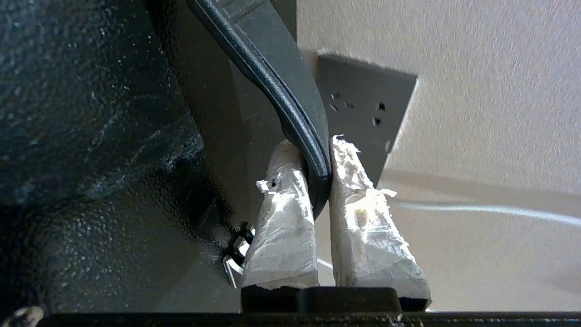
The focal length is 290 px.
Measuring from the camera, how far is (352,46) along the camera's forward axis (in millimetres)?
245

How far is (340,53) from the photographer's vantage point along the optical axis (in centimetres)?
25.3

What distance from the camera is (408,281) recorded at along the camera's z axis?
0.07 m
